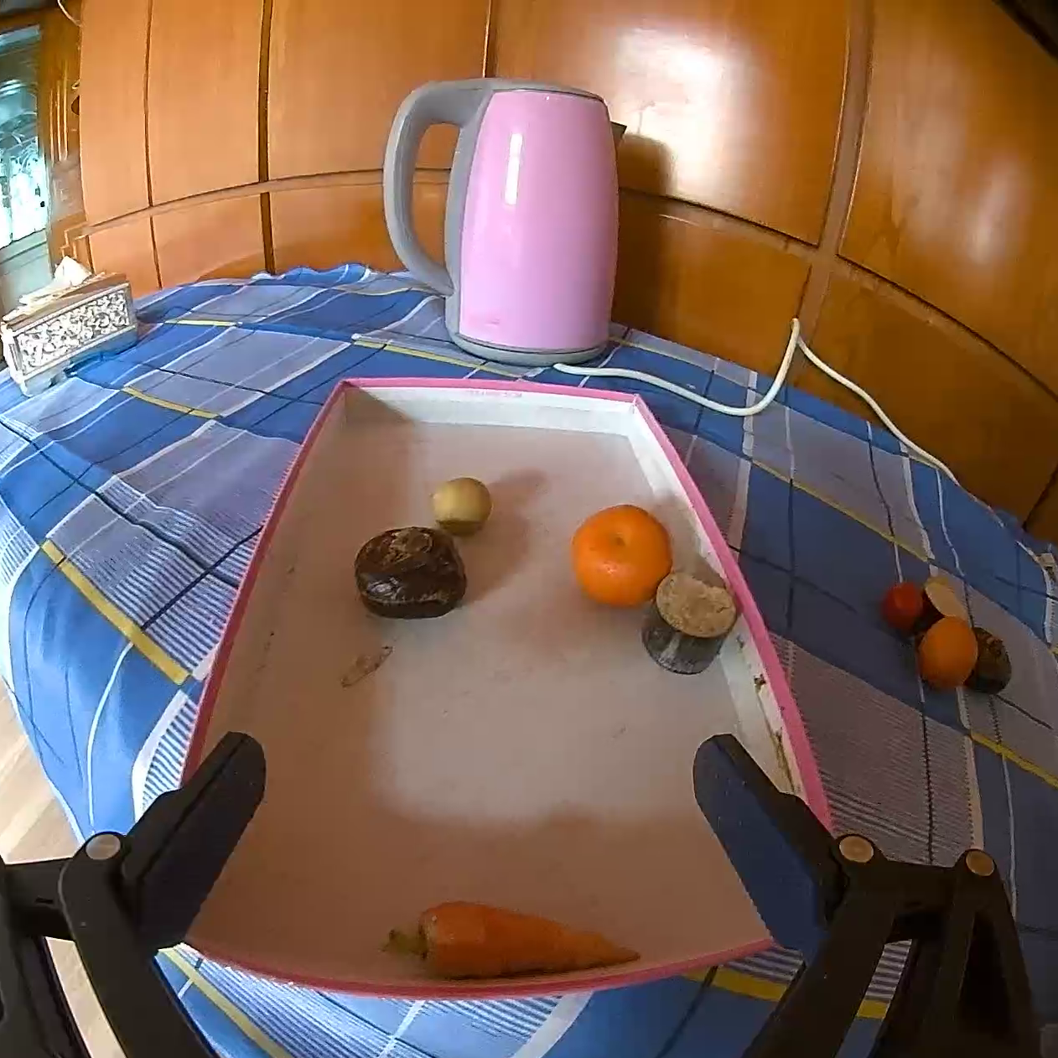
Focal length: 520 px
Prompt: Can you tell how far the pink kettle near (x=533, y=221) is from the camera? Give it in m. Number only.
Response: 0.316

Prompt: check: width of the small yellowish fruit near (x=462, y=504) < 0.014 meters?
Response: No.

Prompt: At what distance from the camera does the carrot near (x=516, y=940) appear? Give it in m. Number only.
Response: 0.108

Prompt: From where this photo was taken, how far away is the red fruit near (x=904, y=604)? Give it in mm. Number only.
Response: 219

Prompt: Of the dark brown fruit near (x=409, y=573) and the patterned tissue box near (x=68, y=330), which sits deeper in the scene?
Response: patterned tissue box

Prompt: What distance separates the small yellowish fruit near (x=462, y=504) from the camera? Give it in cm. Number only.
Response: 22.8

